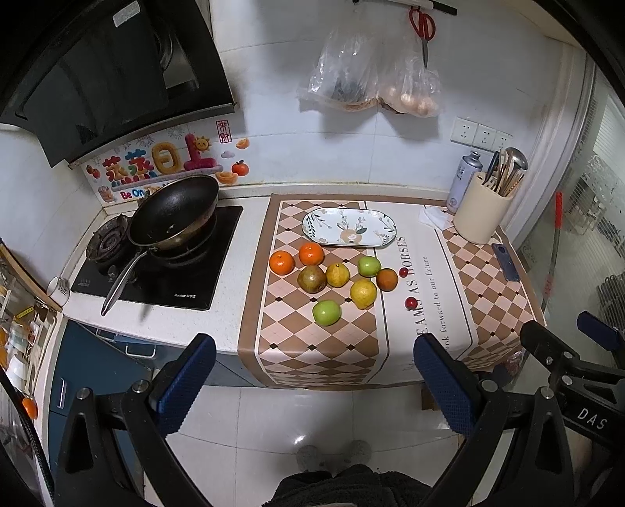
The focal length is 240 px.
Should the robot plan a narrower path for the yellow pear seen at (337, 275) than for the empty oval plate seen at (349, 227)?

yes

If held right in front of the wrist camera, which would block more of the view, the empty oval plate seen at (349, 227) or the lemon?

the empty oval plate

